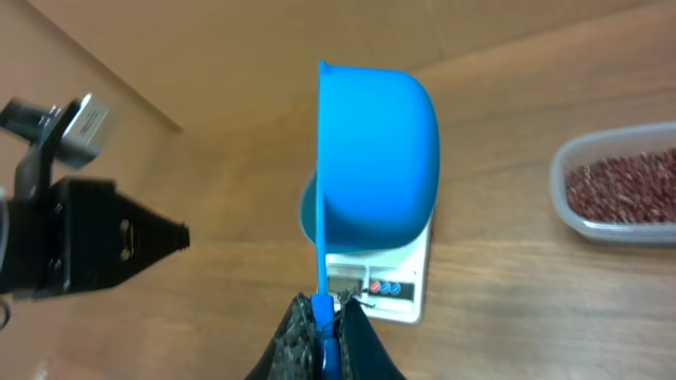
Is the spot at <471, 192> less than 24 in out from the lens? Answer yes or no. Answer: Yes.
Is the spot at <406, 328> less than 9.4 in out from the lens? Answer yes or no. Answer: No.
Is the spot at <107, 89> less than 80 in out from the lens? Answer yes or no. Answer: Yes.
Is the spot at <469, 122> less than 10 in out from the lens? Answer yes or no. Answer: No.
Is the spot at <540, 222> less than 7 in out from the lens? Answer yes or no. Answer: No.
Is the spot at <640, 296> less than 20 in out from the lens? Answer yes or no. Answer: Yes.
